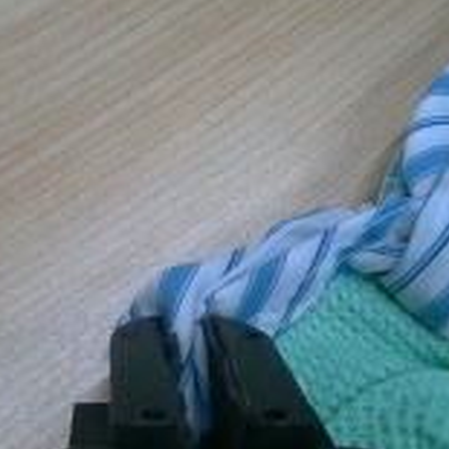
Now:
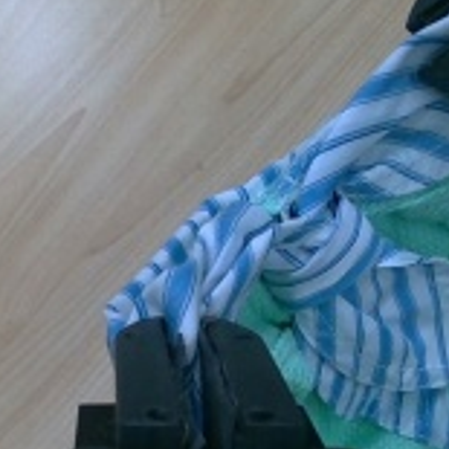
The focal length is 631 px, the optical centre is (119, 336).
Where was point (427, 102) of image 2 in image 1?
moved
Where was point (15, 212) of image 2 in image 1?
out of view
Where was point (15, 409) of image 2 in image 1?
out of view
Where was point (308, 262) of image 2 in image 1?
moved
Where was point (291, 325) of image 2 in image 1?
moved
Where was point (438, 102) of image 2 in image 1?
moved
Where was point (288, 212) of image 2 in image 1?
moved
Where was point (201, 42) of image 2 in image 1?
out of view
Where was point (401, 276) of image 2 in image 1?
moved
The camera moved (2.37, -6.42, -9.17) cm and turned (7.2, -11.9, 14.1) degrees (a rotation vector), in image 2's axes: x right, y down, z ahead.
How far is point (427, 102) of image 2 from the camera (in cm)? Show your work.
Same point in image 1: it moved, so can't triangulate
Depth ~ 12.7 cm
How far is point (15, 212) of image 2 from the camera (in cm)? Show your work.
Same point in image 1: out of view, so can't triangulate
Depth ~ 26.5 cm
